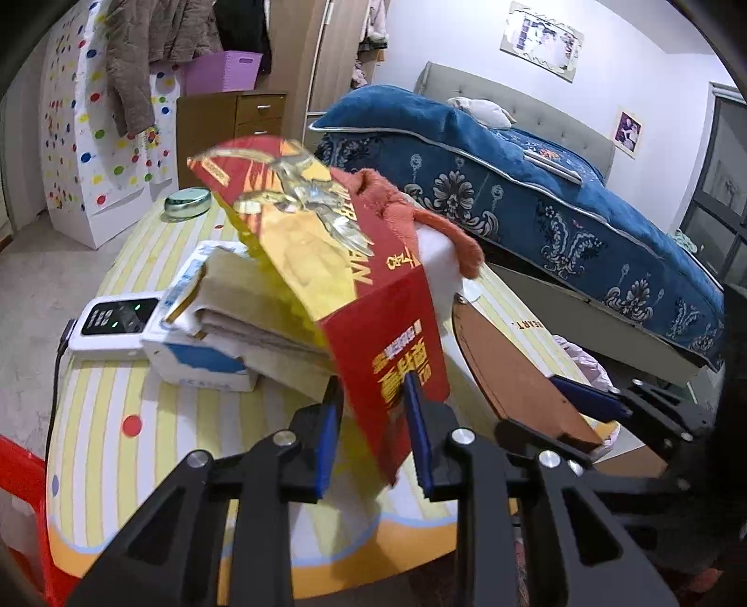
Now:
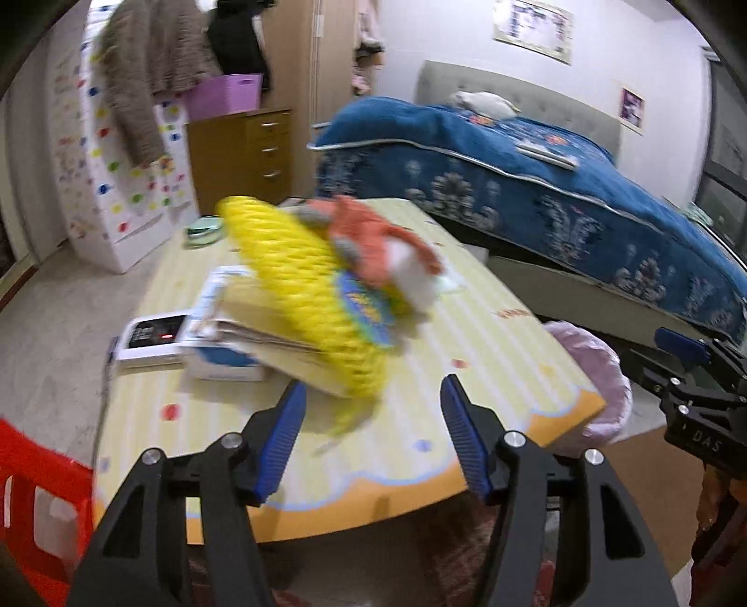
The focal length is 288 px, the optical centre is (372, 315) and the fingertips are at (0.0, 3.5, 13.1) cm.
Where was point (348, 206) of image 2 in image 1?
[372, 183]
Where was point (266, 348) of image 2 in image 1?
[260, 350]
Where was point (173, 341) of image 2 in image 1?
[140, 331]
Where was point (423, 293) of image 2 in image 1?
[450, 297]
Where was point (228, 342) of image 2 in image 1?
[209, 339]
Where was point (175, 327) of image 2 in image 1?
[145, 312]
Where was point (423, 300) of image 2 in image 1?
[448, 305]
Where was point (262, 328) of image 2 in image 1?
[258, 323]
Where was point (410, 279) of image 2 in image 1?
[440, 277]
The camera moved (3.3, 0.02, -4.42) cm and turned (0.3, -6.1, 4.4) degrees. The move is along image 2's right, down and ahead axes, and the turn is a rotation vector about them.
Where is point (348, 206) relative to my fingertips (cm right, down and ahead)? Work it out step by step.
Same point in image 1: (372, 183)
Lens distortion: small
With the camera's turn undone = (372, 183) rotated by (-0.3, 6.1, -4.4) degrees = (393, 184)
Parallax in x = 393 - 348 = 45 px
Pixels from centre = 393 - 372 = 21 px
Depth = (focal length * move right - pixels from centre * move ahead) / parallax = (288 * 3.3 - 21 * (-4.42)) / 45 = (950.4 - (-92.82)) / 45 = 1043.22 / 45 = 23.2 cm
Right of the camera ≈ -2.1 cm
Down from the camera ≈ -9.2 cm
Offset = (right, down, depth) - fingertips = (-2.1, -9.2, 23.2) - (0.0, 3.5, 13.1) = (-2.1, -12.7, 10.1) cm
If I closed now, would that point be between the fingertips? no
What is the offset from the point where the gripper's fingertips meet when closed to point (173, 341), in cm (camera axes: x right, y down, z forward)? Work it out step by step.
Same point in image 1: (140, 331)
Lens distortion: too large to triangulate
Depth ≈ 20.6 cm
Right of the camera ≈ -17.3 cm
Down from the camera ≈ 2.3 cm
Offset = (right, down, depth) - fingertips = (-17.3, 2.3, 20.6) - (0.0, 3.5, 13.1) = (-17.3, -1.2, 7.5) cm
If I closed now, would that point be between the fingertips? no
